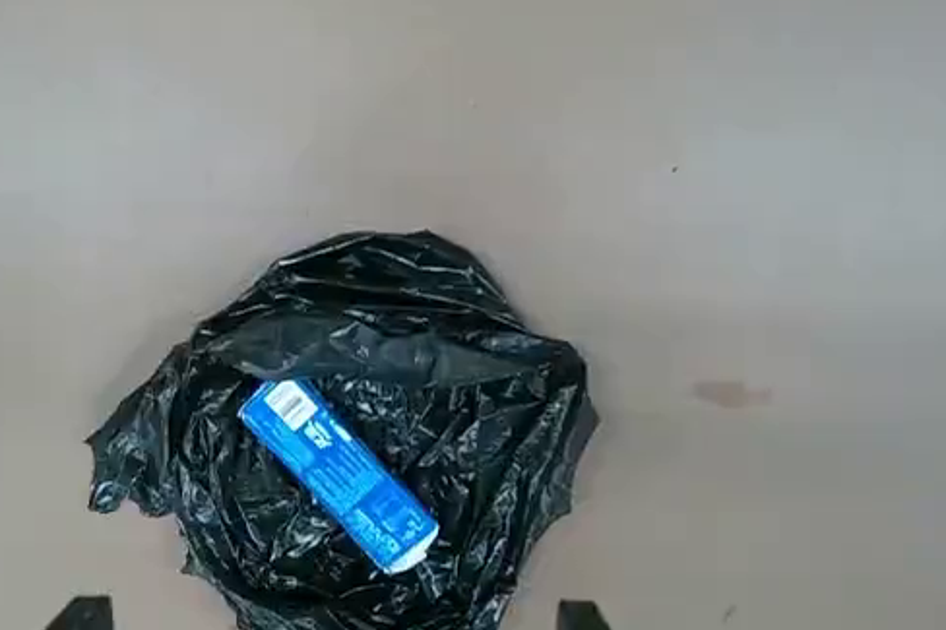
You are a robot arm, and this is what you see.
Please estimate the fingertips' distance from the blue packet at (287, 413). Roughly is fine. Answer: That's about 42 centimetres.
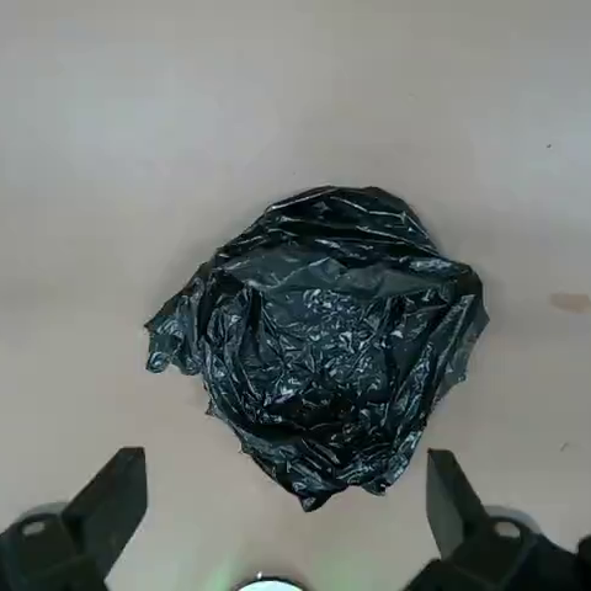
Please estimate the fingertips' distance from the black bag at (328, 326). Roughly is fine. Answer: That's about 44 centimetres.
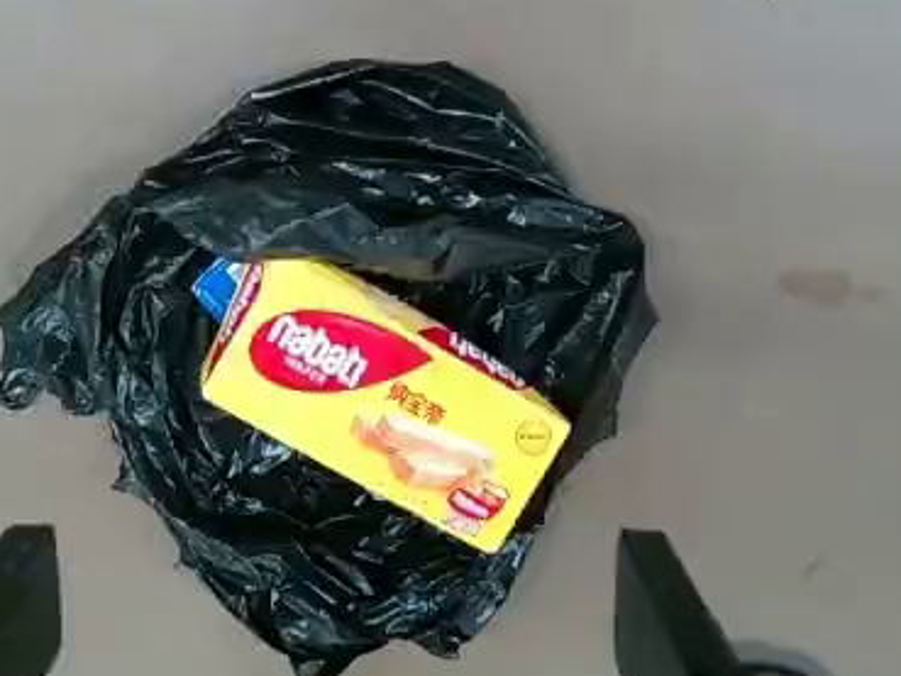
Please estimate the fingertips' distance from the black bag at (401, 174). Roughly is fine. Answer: That's about 42 centimetres.
